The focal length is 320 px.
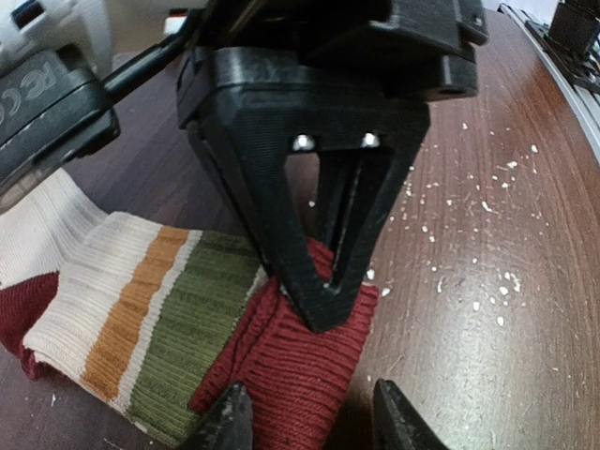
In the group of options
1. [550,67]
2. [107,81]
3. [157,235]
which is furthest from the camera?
[550,67]

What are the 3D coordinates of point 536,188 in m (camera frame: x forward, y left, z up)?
(0.153, -0.136, 0.027)

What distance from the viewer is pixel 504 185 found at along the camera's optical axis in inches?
6.10

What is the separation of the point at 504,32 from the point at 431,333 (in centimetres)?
42.2

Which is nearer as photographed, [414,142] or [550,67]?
[414,142]

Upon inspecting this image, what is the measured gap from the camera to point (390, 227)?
14.3cm

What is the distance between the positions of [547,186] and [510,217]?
4.6 cm

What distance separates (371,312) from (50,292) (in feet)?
0.48

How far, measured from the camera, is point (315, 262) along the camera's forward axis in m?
0.10

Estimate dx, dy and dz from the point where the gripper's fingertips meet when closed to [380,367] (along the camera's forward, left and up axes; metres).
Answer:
(0.015, -0.026, 0.002)

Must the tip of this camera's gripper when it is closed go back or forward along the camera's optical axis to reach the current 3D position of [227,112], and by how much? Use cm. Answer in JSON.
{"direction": "back", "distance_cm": 3.3}

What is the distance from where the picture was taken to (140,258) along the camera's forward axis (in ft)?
0.42

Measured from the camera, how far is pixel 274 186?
0.07 m

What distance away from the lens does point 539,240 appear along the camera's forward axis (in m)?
0.13

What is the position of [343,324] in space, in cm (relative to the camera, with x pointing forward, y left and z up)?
(10.7, -1.2, -3.2)

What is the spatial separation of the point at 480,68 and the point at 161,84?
28.9 cm

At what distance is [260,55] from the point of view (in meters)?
0.06

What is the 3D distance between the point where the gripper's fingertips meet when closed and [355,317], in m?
0.03

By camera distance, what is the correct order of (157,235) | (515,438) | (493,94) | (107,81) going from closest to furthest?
1. (107,81)
2. (515,438)
3. (157,235)
4. (493,94)

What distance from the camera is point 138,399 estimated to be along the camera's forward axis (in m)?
0.09

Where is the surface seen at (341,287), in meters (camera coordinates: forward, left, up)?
(0.101, -0.011, -0.017)

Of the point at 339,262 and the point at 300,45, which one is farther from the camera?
the point at 339,262

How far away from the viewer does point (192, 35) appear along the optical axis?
0.233 feet

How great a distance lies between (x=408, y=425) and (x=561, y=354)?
0.313ft

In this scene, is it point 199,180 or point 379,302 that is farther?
point 199,180

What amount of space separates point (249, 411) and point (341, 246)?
5.9 centimetres

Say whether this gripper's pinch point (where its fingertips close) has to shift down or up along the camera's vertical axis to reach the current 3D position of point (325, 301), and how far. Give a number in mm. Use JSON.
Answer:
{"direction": "up", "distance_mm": 31}
